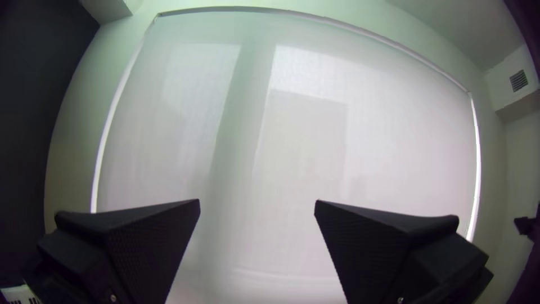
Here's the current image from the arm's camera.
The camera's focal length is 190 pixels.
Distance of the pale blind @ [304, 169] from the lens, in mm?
Approx. 573 mm.
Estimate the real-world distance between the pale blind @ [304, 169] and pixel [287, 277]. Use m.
Approx. 0.349 m.
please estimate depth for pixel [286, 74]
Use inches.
Approx. 24.5 in.
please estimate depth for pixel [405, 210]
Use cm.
Approx. 53.8 cm.
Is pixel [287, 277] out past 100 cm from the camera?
No.
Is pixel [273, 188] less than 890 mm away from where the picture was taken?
Yes.
